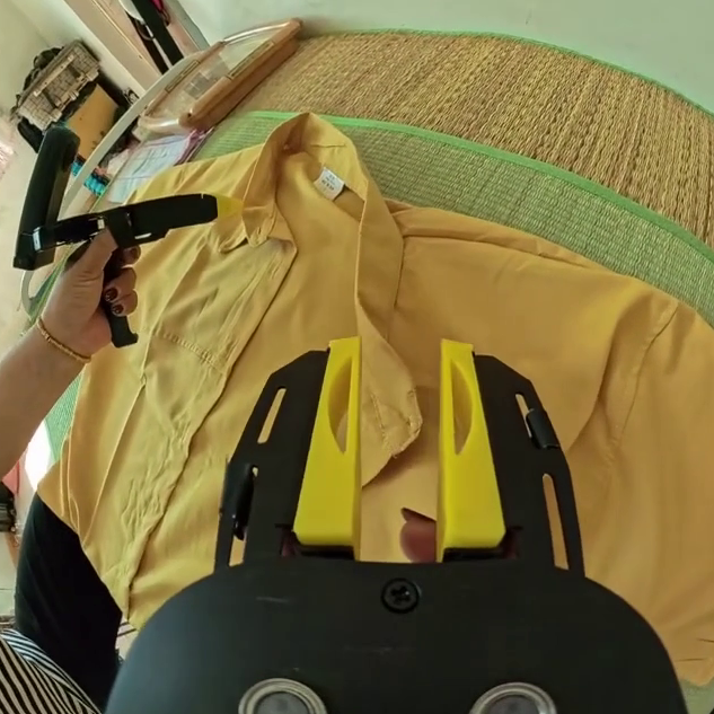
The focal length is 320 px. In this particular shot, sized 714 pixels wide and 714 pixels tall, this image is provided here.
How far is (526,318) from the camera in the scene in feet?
0.677

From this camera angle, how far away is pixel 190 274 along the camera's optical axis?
1.176ft

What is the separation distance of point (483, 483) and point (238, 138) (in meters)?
0.581

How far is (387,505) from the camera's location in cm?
21.2

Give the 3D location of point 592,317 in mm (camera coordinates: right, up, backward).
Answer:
(167, 28, -184)

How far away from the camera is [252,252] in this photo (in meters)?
0.334

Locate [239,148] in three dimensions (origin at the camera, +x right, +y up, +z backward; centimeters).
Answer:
(-19.5, 32.2, -42.1)

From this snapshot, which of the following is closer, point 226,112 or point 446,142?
point 446,142

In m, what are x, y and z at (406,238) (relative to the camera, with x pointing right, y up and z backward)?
(0.041, 0.101, -0.257)

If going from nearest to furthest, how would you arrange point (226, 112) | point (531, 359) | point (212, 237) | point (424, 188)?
point (531, 359) < point (424, 188) < point (212, 237) < point (226, 112)

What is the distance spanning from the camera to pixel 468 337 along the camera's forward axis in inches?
8.61

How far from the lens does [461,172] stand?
26.8cm

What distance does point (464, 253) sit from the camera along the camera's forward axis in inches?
9.17

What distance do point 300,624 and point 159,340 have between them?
0.399 meters

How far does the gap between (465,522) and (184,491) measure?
0.332 meters

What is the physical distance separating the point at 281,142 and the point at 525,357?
0.346 m

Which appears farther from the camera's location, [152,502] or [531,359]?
[152,502]

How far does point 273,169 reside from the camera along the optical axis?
0.324m

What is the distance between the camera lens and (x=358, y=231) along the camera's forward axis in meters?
0.280

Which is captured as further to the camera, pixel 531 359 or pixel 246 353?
pixel 246 353

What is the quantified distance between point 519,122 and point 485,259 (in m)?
0.201

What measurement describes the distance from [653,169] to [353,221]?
12.59 inches

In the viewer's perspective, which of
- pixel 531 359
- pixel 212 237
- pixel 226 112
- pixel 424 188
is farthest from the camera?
pixel 226 112
